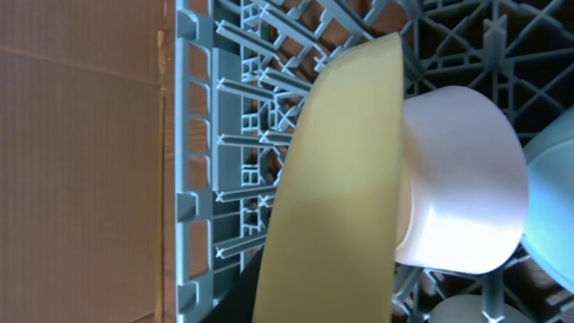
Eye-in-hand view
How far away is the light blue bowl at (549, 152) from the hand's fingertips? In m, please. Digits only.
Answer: 0.143
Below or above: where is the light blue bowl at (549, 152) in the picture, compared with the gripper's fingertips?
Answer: above
